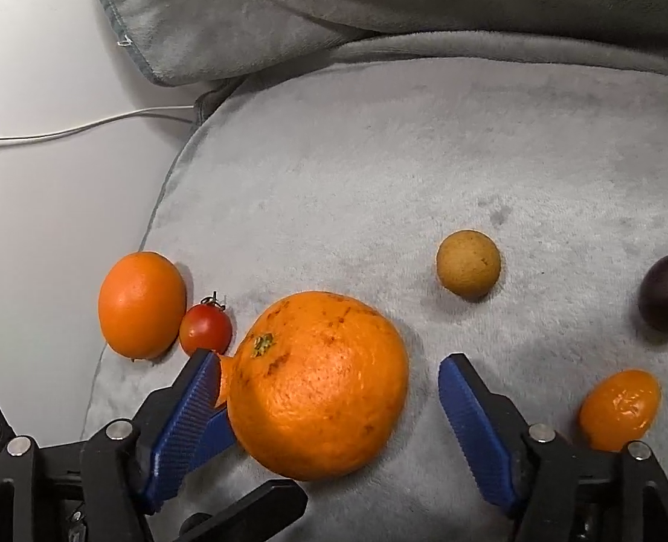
Along the viewing direction, how far away is the point at (295, 281)? Measure in cm. Digits only.
Answer:
19.2
Where along the depth axis is the point at (589, 171), counting from the camera? Measure in cm. Digits only.
Answer:
12.0
Estimate the distance from the camera to the point at (67, 184). Measure in cm. Digits only.
Answer:
26.6
